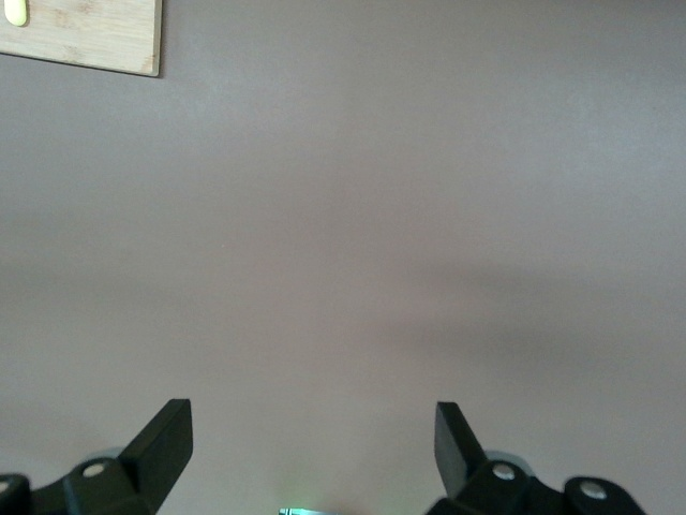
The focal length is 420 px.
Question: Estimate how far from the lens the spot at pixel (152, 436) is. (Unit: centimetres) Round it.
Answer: around 12 centimetres

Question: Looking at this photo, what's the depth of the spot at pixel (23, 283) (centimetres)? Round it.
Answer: around 58 centimetres

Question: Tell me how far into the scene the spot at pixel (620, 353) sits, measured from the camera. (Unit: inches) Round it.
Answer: around 23 inches

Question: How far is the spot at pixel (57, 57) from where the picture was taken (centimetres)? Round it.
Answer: around 50 centimetres

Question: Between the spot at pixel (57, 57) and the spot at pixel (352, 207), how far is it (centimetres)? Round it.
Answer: around 40 centimetres

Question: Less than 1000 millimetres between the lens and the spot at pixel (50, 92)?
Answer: yes

